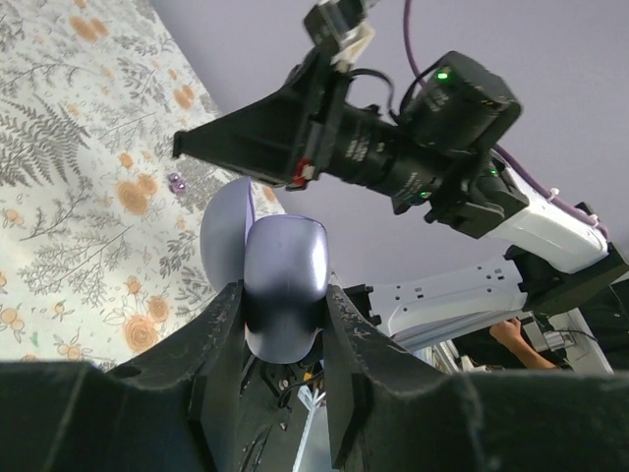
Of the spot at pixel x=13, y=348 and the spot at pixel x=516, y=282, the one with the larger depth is the spot at pixel x=516, y=282.
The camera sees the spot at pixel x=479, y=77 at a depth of 30.4 cm.
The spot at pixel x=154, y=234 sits 50.5 cm from the camera.
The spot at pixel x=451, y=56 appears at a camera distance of 30.6 cm.
